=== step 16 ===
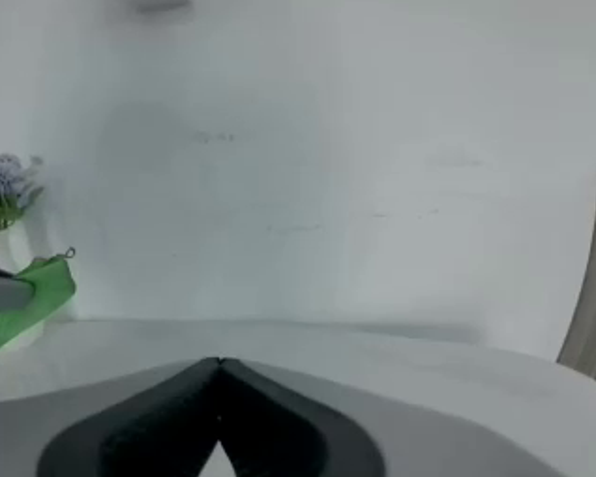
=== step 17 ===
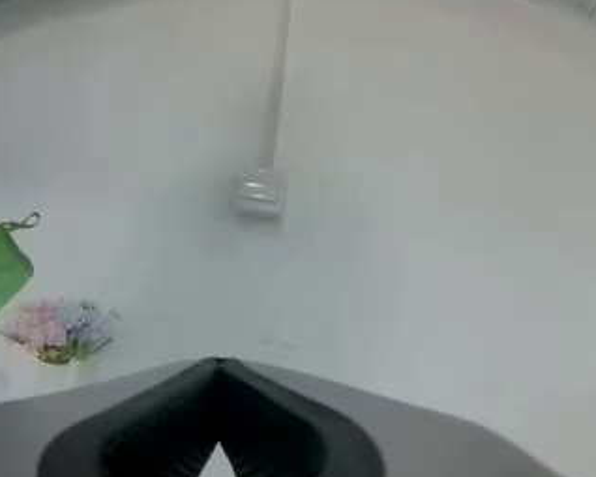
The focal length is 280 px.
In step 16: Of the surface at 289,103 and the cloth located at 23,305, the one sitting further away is the surface at 289,103.
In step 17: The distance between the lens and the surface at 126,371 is forty-four centimetres.
